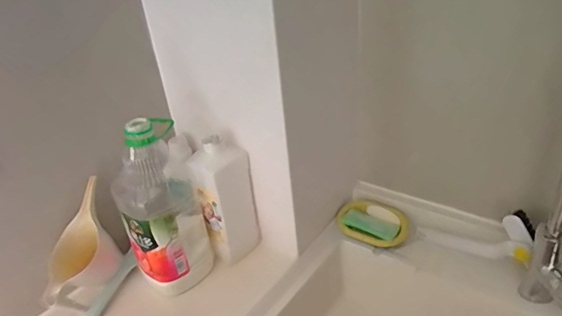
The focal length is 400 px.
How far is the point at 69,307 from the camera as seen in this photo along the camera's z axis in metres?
0.636

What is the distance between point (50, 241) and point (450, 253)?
2.153 ft

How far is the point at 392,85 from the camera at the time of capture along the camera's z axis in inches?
28.68

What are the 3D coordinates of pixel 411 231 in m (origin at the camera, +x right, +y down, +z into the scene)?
(0.245, 0.139, 0.754)

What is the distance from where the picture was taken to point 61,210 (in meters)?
0.609

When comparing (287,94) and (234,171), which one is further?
(234,171)

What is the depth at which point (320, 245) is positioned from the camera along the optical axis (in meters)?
0.737

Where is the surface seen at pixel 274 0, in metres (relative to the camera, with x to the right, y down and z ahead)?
(-0.009, -0.199, 0.505)

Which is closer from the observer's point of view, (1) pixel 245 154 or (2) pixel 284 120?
(2) pixel 284 120

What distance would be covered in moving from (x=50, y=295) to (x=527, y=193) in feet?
2.454

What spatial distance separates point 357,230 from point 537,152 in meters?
0.318

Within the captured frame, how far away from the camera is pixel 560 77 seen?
56.6 centimetres

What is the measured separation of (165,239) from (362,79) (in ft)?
1.380

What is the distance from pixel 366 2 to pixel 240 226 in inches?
17.28

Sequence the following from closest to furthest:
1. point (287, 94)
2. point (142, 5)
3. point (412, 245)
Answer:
point (287, 94), point (142, 5), point (412, 245)

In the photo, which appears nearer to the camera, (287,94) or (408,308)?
(287,94)

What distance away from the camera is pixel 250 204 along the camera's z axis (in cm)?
70.6

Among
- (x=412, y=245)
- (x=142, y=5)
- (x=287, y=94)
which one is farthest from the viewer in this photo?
(x=412, y=245)

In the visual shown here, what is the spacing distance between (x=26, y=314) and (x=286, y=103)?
57.7 cm

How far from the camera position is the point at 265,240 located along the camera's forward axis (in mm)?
737

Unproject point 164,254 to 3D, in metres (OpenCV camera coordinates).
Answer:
(-0.177, 0.147, 0.609)

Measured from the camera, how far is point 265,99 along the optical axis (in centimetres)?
60.3

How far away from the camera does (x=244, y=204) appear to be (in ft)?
2.284
